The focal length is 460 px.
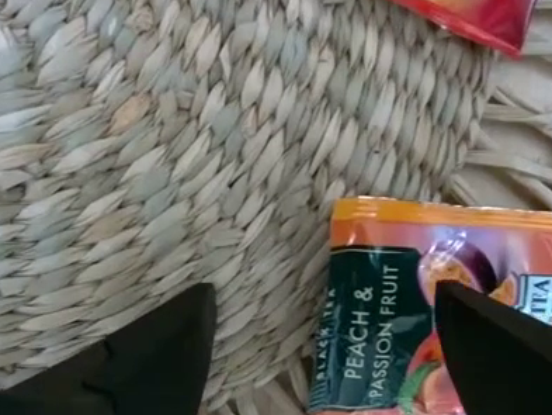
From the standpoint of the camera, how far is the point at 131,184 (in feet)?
0.334

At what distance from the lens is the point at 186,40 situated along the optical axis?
0.332 feet

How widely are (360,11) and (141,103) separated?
5.4 centimetres

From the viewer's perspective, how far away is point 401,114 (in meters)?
0.112

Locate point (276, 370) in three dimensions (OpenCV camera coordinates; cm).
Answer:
(0.0, 4.0, 11.0)

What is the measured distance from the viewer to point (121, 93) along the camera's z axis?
3.92 inches

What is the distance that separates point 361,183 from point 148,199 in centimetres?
5.0

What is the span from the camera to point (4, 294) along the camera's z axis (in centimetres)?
9.9

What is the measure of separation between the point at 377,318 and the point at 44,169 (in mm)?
82

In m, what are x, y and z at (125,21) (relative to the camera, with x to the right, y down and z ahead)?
(-0.032, -0.039, 0.098)

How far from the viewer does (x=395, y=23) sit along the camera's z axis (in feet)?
0.358

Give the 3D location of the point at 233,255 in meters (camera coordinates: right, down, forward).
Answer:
(-0.010, 0.011, 0.107)

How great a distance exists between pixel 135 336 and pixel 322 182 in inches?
2.18

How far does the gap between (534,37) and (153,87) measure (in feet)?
0.315

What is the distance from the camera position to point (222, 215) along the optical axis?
10.6cm

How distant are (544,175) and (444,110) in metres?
0.034

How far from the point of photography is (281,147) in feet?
0.350

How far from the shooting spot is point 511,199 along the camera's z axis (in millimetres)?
119

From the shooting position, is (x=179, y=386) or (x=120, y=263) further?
(x=120, y=263)

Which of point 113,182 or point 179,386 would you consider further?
point 113,182
